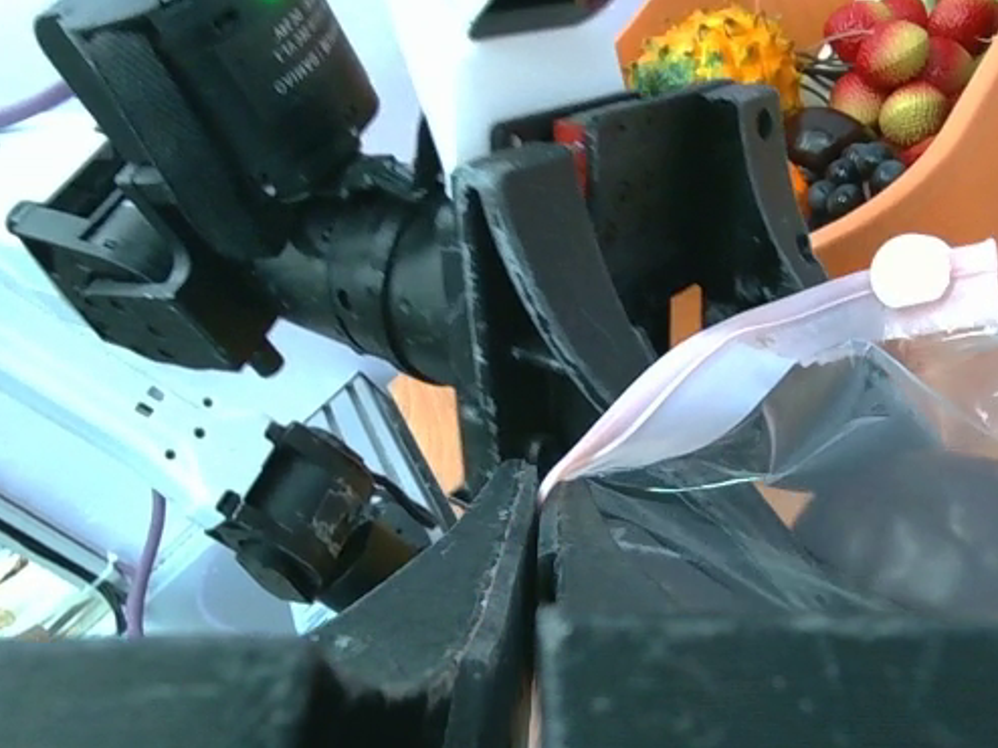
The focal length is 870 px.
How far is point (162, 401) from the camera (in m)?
0.456
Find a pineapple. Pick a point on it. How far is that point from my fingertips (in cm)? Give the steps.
Where the fingertips would meet: at (542, 484), depth ≈ 14.9 cm
Pineapple: at (732, 45), depth ≈ 48.9 cm
Forward = object depth - fingertip depth = 48.9 - 14.9 = 34.0 cm
Right of the fingertips ≈ 9.4 cm
Down from the fingertips ≈ -20.7 cm
Total distance = √(forward² + right² + down²) = √(34.0² + 9.4² + (-20.7)²) = 40.9 cm
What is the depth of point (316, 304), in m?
0.238
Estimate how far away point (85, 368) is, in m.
0.439
